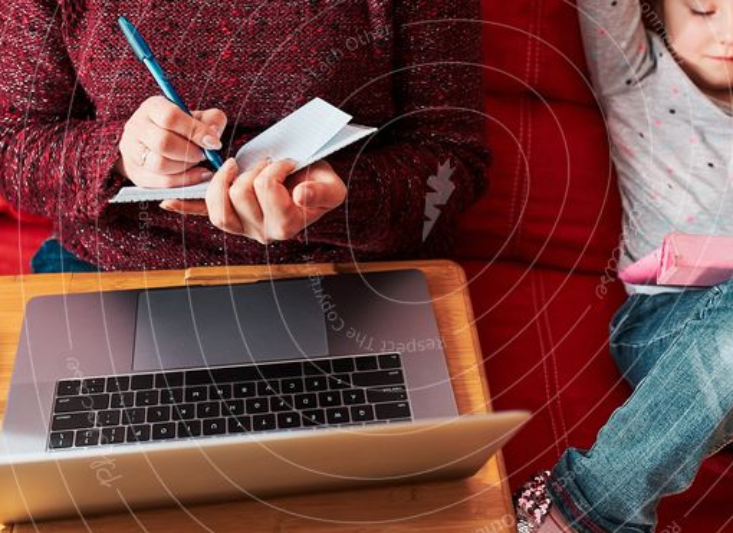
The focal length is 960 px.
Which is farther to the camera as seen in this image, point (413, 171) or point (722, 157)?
point (722, 157)

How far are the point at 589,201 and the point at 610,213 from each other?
28 millimetres

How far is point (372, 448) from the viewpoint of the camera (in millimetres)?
583

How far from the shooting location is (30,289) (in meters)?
0.80

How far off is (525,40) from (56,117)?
508 millimetres

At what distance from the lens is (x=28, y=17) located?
84 cm

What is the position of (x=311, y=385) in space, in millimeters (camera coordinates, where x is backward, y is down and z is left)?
(-713, 87, 40)

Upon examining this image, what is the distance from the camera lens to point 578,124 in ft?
3.56

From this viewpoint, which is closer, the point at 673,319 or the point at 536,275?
the point at 673,319

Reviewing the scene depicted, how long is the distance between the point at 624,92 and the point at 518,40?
13 cm

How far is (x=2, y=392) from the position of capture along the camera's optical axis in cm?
71

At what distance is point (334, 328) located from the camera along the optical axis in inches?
29.9

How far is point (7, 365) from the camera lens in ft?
2.41

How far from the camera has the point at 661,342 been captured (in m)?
0.87

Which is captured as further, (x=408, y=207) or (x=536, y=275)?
(x=536, y=275)

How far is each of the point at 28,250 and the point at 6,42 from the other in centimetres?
29

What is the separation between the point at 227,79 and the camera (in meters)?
0.84

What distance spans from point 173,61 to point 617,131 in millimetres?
494

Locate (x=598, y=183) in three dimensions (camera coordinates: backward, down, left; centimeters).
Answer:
(-108, -9, -26)

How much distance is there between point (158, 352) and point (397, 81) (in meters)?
0.32

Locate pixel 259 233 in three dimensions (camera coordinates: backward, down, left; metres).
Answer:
(-0.74, -0.03, 0.08)
